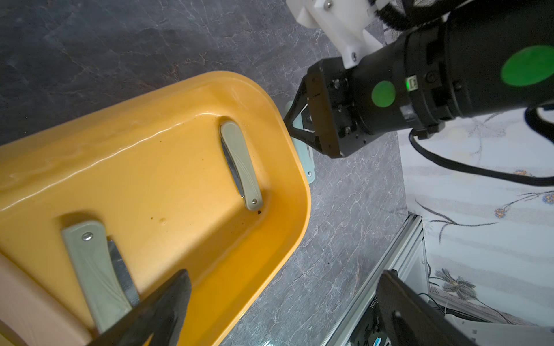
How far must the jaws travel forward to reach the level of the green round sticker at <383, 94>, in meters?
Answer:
roughly 0.069 m
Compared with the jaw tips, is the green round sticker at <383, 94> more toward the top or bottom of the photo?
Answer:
top
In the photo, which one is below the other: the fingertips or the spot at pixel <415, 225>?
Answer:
the fingertips
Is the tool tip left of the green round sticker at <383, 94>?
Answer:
yep
